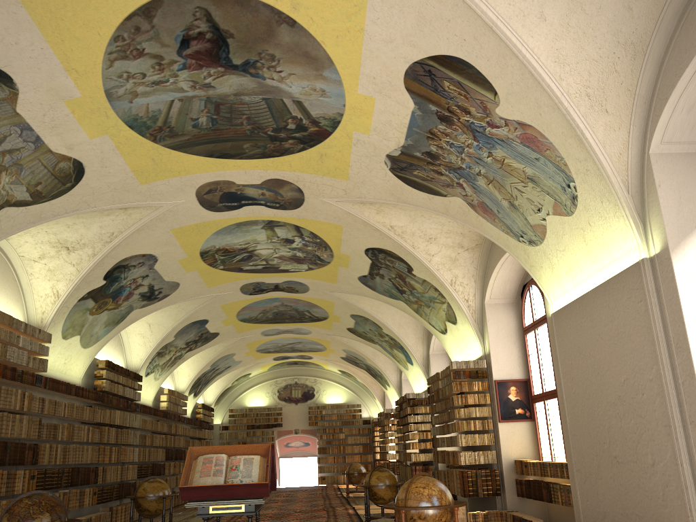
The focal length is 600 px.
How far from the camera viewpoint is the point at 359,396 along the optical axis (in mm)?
39668

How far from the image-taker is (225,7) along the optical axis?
26.1 ft

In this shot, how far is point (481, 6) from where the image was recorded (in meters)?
7.00

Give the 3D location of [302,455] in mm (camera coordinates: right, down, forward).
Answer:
(-3120, 12423, 40983)

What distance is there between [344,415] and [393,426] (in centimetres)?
943

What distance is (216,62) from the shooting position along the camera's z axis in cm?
909

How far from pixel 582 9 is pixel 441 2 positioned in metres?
1.62

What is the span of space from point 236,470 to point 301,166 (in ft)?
20.3

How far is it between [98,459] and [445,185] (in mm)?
12962

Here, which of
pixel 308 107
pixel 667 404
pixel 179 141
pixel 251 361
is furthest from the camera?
pixel 251 361

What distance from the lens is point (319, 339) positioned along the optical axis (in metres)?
30.2

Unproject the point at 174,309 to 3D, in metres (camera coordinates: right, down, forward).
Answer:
(-6.10, 1.28, 21.16)

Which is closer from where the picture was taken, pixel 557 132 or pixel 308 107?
pixel 557 132

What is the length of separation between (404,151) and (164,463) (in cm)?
1924

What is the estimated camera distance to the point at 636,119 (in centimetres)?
765

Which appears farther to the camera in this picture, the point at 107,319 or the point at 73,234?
the point at 107,319

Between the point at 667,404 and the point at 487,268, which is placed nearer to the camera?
the point at 667,404

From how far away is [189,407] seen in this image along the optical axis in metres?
32.1

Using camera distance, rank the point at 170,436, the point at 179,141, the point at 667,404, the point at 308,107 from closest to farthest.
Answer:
the point at 667,404 → the point at 308,107 → the point at 179,141 → the point at 170,436

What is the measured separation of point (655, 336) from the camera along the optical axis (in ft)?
24.3

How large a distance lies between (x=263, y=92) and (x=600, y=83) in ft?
16.8

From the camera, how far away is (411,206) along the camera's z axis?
41.0 ft

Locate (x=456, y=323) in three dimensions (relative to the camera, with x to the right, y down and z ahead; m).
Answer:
(2.93, 1.38, 16.31)
